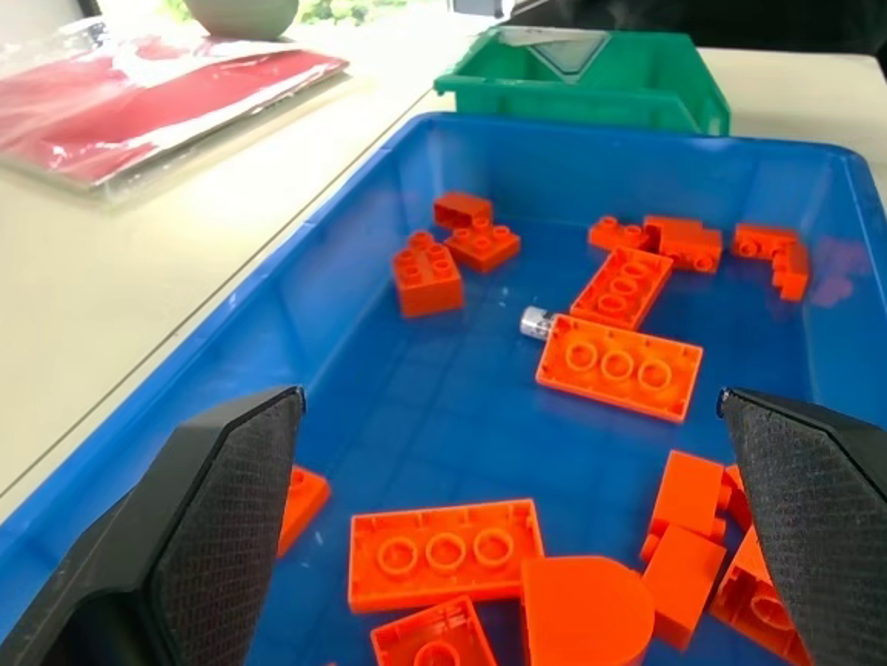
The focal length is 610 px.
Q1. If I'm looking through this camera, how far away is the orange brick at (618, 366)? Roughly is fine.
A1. 24 centimeters

